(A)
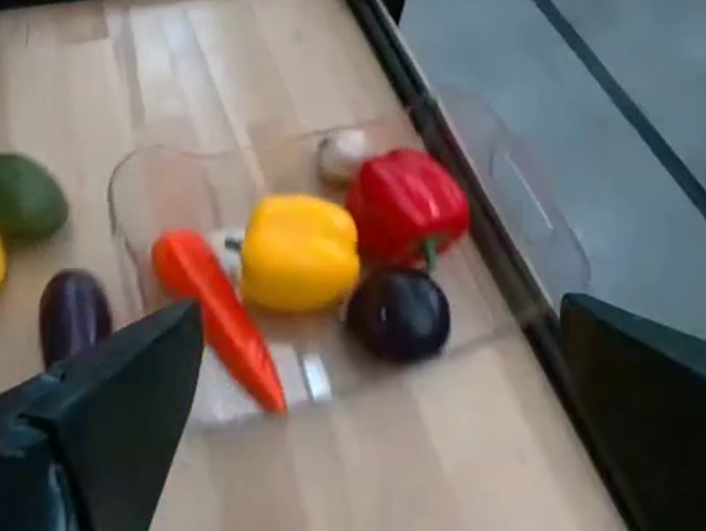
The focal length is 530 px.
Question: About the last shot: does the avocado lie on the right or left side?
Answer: Left.

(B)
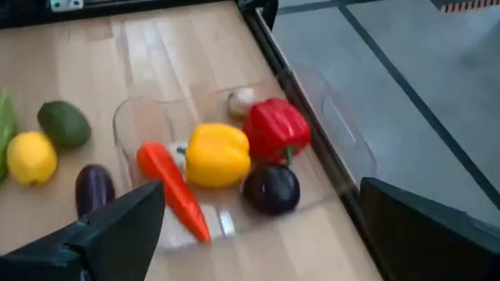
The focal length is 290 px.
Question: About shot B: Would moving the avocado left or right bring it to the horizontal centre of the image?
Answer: Right.

